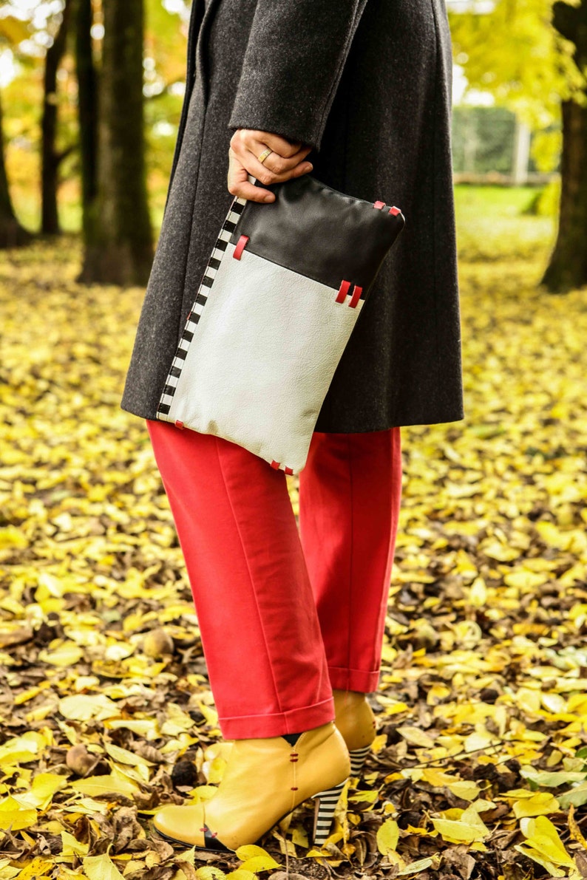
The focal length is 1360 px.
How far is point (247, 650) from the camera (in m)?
1.66
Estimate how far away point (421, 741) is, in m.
2.02
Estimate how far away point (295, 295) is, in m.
1.54
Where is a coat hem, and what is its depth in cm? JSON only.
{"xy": [363, 429], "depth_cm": 172.2}
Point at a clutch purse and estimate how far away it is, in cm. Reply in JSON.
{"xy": [276, 317], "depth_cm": 154.0}
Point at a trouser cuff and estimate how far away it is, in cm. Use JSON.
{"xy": [277, 722], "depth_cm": 166.1}
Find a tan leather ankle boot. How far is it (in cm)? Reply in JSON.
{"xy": [264, 790], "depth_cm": 168.3}
